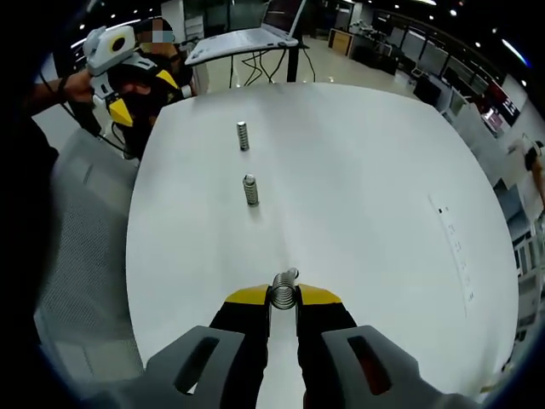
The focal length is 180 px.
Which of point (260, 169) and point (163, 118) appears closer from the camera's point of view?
point (260, 169)

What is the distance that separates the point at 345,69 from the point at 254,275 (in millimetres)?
3930

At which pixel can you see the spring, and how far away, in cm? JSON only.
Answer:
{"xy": [284, 295], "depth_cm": 10.7}

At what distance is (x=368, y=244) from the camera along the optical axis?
0.230m

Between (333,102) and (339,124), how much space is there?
0.108m

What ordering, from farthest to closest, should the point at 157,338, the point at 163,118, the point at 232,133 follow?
1. the point at 163,118
2. the point at 232,133
3. the point at 157,338

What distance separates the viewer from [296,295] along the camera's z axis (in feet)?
0.346

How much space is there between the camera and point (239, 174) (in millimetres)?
275

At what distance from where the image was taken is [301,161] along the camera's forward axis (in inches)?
11.52

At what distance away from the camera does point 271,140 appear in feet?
1.032

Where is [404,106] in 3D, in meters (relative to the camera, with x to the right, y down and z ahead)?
(0.470, -0.380, 0.473)

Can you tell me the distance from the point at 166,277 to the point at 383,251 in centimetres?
30.6

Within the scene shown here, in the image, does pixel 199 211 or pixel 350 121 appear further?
pixel 350 121

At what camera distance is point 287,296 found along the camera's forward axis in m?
0.106

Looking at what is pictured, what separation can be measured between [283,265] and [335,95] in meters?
0.471

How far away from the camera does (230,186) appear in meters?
0.264

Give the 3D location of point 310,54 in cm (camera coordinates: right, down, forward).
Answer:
(70.6, -350.5, 295.9)

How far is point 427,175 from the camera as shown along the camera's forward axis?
30.7cm
